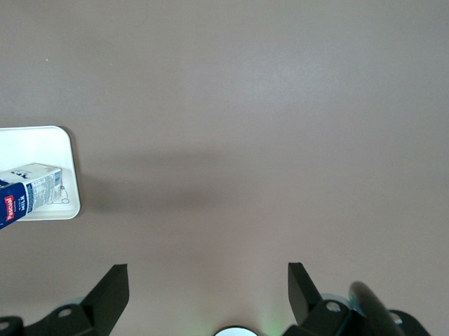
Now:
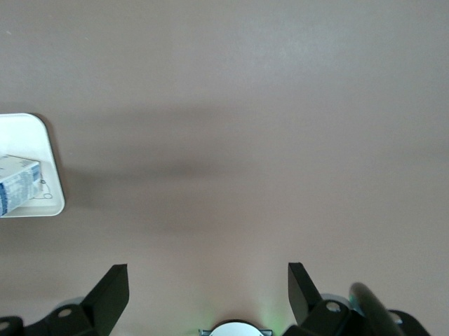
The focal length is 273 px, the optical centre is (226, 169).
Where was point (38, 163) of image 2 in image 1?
[60, 170]
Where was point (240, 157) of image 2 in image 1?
[239, 166]
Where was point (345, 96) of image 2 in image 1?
[329, 113]
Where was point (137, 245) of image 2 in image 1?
[143, 248]
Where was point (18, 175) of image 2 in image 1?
[44, 178]
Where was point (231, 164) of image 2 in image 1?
[231, 171]
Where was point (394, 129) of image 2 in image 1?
[373, 141]
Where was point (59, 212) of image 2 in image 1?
[74, 216]
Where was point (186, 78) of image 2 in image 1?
[194, 97]
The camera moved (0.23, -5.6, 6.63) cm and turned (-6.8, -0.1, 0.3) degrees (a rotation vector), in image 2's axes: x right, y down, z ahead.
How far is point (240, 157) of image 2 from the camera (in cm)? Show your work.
Match in image 1: (239, 166)
Lens distortion: small
Without the rotation = (239, 166) rotated by (6.8, 0.1, -0.3) degrees = (239, 133)
Parallax in y = 133 - 157 = -24 px
Pixels from centre = 133 - 169 = -36 px
Depth = (focal length · move down - pixels from centre · move ahead) / parallax = (273 · (-5.6) - (-36) · 6.63) / (-24) = (-1528.8 - (-238.68)) / (-24) = -1290.12 / (-24) = 53.8 cm
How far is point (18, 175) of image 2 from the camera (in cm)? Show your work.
Match in image 1: (44, 178)
Lens distortion: small
Without the rotation = (44, 178) rotated by (6.8, 0.1, -0.3) degrees = (44, 147)
Parallax in y = 147 - 175 = -28 px
Pixels from centre = 147 - 169 = -22 px
Depth = (focal length · move down - pixels from centre · move ahead) / parallax = (273 · (-5.6) - (-22) · 6.63) / (-28) = (-1528.8 - (-145.86)) / (-28) = -1382.94 / (-28) = 49.4 cm
